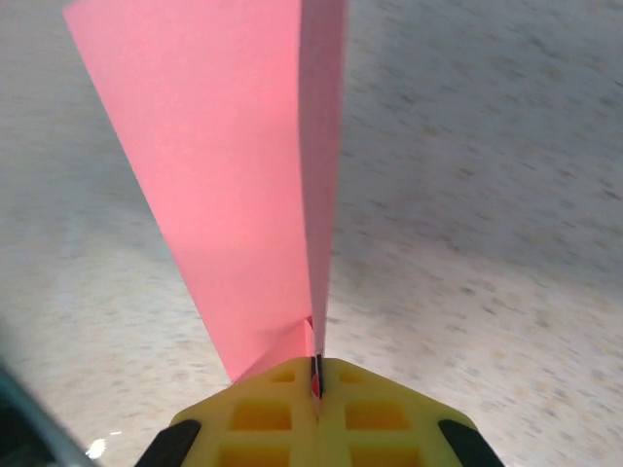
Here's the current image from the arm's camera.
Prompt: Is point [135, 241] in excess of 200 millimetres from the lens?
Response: yep

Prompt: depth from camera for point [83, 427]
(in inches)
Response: roughly 12.3 inches

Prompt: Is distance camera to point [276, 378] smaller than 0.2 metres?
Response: yep

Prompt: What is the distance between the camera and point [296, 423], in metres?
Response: roughly 0.062 metres

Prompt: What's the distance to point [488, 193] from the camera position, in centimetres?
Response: roughly 17.1 centimetres

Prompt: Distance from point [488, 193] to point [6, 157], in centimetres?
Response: roughly 47.8 centimetres

